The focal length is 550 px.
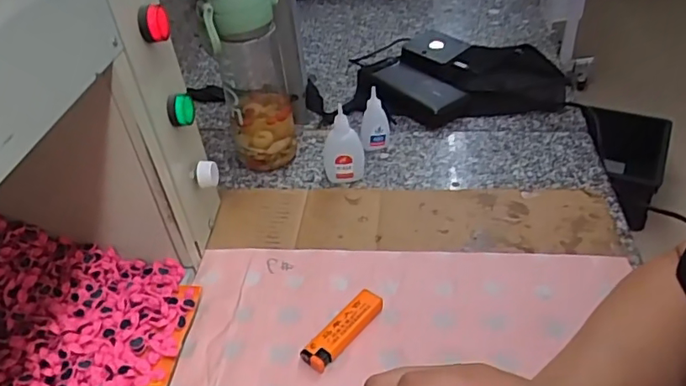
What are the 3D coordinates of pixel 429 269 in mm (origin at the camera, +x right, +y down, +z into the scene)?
(78, 69, 498)

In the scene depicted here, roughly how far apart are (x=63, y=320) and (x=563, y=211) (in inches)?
17.89

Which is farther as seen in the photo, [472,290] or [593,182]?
[593,182]

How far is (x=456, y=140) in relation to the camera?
66.9cm

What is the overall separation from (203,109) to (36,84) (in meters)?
0.478

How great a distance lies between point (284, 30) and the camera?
23.95 inches

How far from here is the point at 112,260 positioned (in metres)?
0.492

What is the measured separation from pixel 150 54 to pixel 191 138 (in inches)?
3.56

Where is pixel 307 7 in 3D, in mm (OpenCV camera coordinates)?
(-65, -335, 1000)

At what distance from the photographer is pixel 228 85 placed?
0.585m

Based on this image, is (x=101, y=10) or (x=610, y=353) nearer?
(x=610, y=353)

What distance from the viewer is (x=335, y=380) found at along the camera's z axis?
1.371 feet

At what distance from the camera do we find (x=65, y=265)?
474 mm

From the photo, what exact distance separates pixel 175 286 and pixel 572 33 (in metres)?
1.652

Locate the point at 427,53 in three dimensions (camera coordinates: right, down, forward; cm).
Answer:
(11.5, -19.0, 75.3)

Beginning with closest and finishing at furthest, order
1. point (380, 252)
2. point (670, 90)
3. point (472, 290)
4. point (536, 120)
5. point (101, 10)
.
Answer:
point (101, 10) → point (472, 290) → point (380, 252) → point (536, 120) → point (670, 90)

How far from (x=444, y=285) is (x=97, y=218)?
307 mm

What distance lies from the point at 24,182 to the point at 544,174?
49.7cm

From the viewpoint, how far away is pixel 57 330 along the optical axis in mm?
431

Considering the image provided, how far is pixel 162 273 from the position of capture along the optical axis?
498 millimetres

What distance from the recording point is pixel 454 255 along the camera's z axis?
511 millimetres

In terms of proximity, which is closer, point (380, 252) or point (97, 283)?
point (97, 283)

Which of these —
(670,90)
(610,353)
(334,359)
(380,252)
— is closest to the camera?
(610,353)
